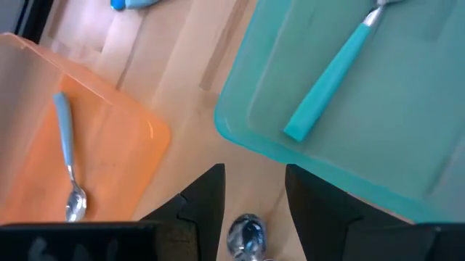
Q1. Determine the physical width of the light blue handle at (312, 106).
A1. 0.6 inches.

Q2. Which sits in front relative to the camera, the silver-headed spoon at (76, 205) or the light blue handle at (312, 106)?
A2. The light blue handle.

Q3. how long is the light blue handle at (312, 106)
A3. 4.3 inches.

